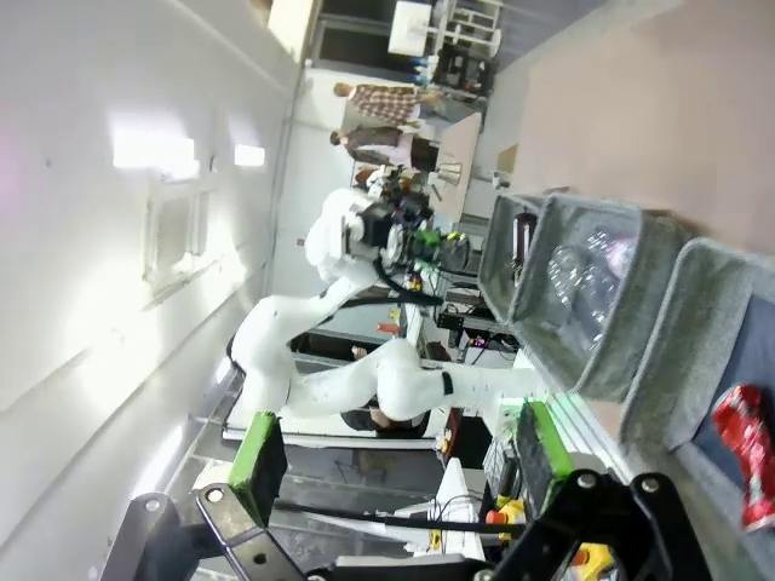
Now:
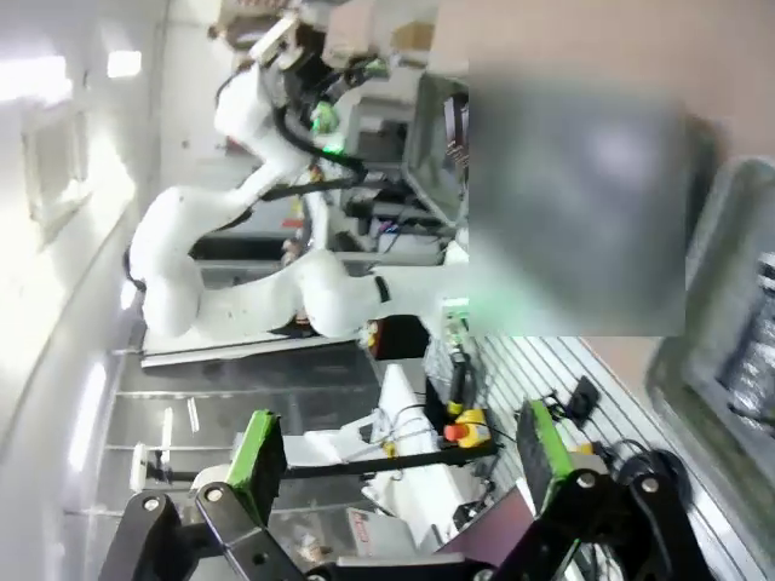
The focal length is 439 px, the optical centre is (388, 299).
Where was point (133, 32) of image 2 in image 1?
[260, 126]
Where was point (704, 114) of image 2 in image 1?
[691, 218]
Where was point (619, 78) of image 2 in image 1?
[636, 195]
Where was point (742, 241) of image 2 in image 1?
[708, 319]
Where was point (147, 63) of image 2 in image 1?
[271, 156]
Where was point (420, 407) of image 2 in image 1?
[471, 498]
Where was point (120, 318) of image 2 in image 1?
[210, 389]
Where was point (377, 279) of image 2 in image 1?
[444, 373]
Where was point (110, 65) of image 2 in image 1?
[236, 155]
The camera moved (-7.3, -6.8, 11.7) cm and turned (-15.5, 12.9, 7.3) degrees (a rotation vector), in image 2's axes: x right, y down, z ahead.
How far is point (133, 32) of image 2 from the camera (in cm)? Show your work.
Same point in image 1: (260, 126)
Lens distortion: too large to triangulate
Depth ≈ 331.1 cm
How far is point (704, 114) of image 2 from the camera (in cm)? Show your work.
Same point in image 1: (691, 218)
Lens distortion: too large to triangulate
Depth ≈ 31.6 cm
